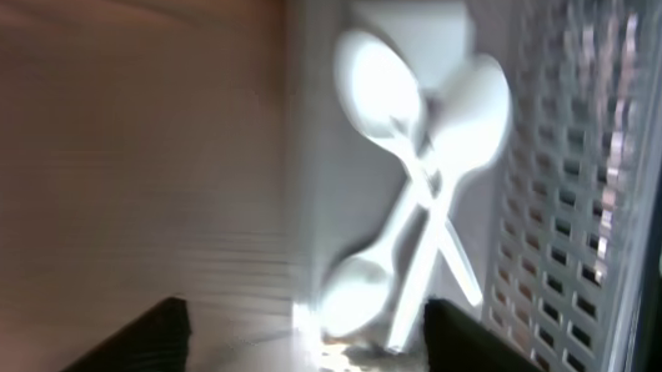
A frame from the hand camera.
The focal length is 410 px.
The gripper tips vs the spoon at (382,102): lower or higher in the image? lower
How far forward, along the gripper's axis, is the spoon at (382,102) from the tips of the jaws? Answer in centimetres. 14.8
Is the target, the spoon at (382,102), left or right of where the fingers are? right
